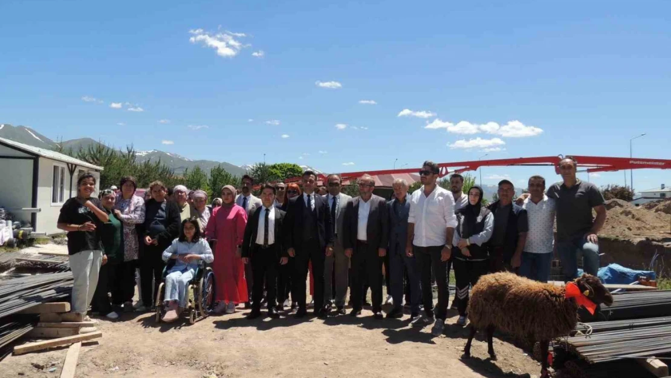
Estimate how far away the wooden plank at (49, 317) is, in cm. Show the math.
Edge pixels: (39, 317), (62, 317)
Actual size ≈ 26.6 cm
Size in the image = 62 - 39 = 23 px
Focal length ≈ 440 px
Depth = focal length * actual size / size in the image = 440 * 26.6 / 23 = 508.9 cm
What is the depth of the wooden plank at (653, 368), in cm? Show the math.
Edge pixels: (636, 360), (670, 375)
Actual size ≈ 33.5 cm
Size in the image = sqrt((670 - 636)^2 + (375 - 360)^2) = 37 px
Depth = focal length * actual size / size in the image = 440 * 33.5 / 37 = 398.4 cm
